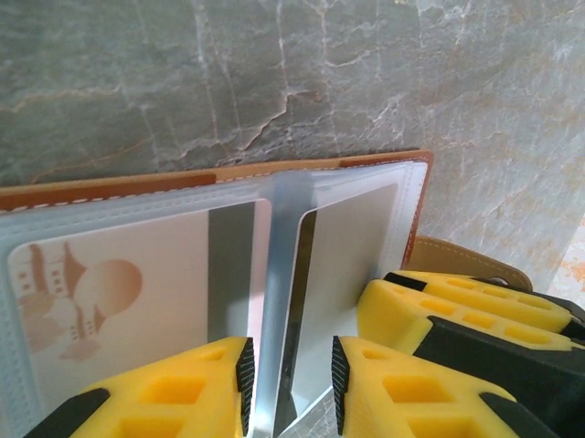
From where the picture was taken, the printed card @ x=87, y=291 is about 0.07 m away.
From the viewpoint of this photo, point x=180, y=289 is 0.08 m away.
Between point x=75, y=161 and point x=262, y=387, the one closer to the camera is point x=75, y=161.
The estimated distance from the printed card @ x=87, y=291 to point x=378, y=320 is 0.09 m.
